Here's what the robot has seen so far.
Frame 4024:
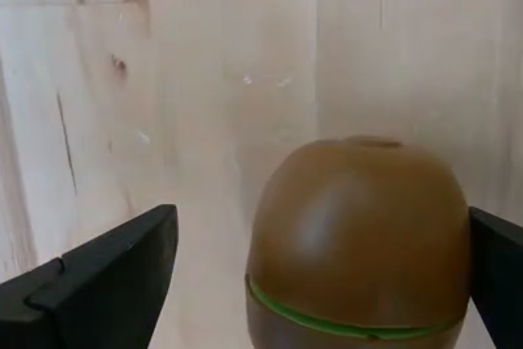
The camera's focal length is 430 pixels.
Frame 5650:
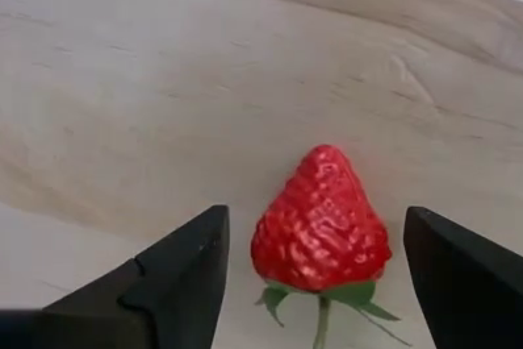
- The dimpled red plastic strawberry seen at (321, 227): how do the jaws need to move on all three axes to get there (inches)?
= left: 0.1, up: 0.3, back: 0.6
